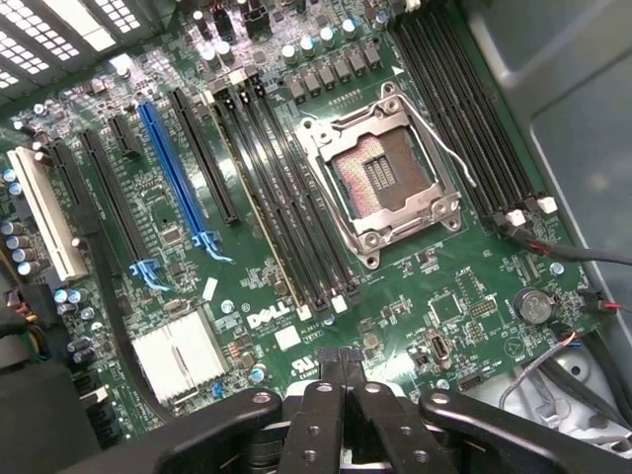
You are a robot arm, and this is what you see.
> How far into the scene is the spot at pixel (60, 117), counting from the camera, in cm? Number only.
24.9
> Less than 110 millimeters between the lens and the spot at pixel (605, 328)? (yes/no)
no
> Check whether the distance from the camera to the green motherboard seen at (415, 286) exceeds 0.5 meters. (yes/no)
no
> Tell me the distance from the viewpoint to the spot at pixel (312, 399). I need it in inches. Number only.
4.0
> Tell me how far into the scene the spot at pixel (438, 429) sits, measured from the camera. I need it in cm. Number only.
9.6
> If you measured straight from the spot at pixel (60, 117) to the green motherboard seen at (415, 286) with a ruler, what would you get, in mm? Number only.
252
